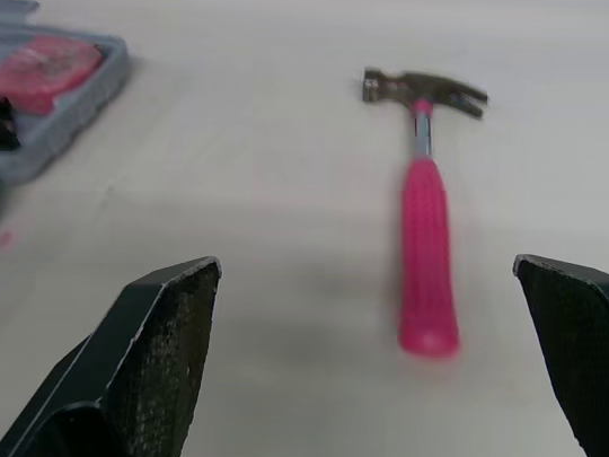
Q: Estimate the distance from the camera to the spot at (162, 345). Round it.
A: 0.07 m
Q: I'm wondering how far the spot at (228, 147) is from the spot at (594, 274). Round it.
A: 0.20 m
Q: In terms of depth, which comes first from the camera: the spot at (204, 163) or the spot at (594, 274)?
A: the spot at (594, 274)
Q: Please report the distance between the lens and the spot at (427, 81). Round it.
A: 0.27 m
